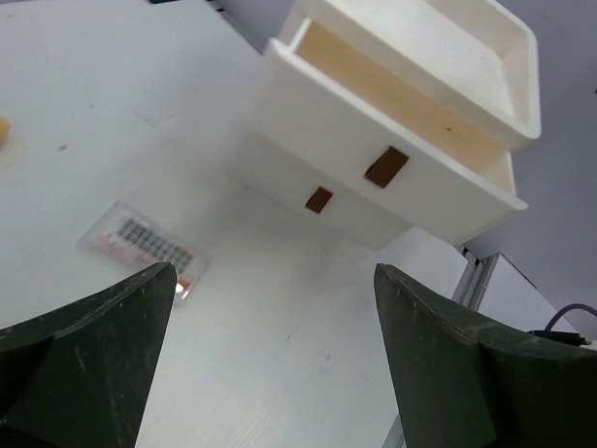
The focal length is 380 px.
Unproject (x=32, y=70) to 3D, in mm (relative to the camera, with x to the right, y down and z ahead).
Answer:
(-314, -181, 438)

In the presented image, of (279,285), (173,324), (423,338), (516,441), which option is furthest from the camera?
(279,285)

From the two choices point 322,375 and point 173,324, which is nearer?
point 173,324

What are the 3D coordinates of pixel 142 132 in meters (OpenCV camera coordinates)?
(-0.195, -0.114, 0.469)

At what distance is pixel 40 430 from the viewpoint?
7.0cm

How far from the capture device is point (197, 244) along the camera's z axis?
429 millimetres

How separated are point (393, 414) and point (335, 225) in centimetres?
24.4

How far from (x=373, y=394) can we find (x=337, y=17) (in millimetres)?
393

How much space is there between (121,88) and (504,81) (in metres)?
0.473

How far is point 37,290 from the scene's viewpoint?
0.331 m

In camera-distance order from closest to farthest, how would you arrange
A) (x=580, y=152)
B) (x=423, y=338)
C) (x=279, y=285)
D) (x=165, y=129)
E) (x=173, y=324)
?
(x=423, y=338)
(x=173, y=324)
(x=279, y=285)
(x=165, y=129)
(x=580, y=152)

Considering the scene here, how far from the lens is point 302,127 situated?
327 mm

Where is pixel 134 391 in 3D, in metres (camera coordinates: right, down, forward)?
(-0.049, 0.050, 0.111)

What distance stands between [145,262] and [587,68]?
597 millimetres

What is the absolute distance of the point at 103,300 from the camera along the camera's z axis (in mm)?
100

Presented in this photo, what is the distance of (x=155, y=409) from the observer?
32.9cm

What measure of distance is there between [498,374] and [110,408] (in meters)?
0.091

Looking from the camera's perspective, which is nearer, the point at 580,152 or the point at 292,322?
the point at 292,322

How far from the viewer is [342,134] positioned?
321 mm

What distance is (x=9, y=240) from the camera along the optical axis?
340mm

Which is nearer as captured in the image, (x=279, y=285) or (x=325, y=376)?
(x=325, y=376)

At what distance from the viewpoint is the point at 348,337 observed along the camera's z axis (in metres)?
0.463

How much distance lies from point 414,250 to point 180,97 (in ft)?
1.368
